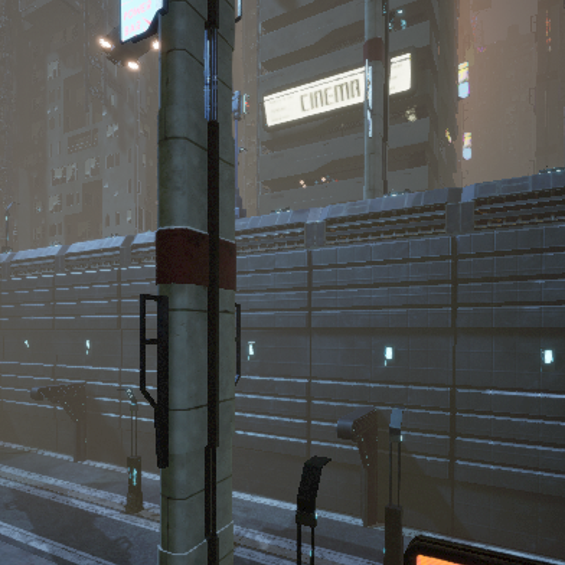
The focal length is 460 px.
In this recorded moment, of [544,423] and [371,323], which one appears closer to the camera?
[544,423]

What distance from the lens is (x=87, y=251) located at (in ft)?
94.6

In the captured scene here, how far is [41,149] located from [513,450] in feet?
183

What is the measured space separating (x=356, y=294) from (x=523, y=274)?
6.09 metres

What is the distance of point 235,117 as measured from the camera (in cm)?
2602

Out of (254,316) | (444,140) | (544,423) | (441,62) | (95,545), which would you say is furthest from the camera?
(444,140)

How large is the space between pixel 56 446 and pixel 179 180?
2642 centimetres

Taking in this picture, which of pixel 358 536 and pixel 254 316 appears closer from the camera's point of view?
pixel 358 536

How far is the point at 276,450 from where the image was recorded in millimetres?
21463

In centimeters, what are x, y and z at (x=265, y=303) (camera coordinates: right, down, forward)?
(-89, 112, 2248)

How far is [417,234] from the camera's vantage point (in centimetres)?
2038

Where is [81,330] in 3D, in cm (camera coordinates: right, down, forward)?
(-1292, 312, 2803)

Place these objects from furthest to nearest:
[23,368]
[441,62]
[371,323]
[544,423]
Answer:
[441,62]
[23,368]
[371,323]
[544,423]

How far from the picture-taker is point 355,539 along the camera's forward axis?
17.5 meters

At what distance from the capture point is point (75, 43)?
2014 inches

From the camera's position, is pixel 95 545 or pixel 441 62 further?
pixel 441 62

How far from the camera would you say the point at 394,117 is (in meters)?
34.3

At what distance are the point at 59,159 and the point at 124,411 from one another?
36.6 m

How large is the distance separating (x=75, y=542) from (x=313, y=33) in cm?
3547

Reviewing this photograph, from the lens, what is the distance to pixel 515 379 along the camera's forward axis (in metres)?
18.1

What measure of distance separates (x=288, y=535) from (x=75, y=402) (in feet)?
52.1

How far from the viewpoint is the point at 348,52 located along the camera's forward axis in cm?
3481

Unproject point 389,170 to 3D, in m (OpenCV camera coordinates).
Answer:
(7.08, -7.36, 34.11)
